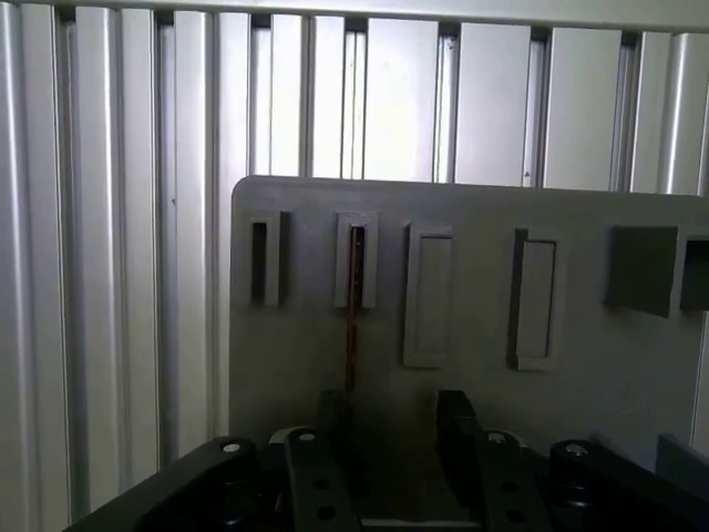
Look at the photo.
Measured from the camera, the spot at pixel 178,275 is 0.188 m away.
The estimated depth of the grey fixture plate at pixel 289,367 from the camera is 0.186 m.
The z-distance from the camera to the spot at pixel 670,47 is 0.186 m.
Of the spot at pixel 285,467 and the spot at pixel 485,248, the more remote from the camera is the spot at pixel 485,248.
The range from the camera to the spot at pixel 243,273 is 0.171 m.
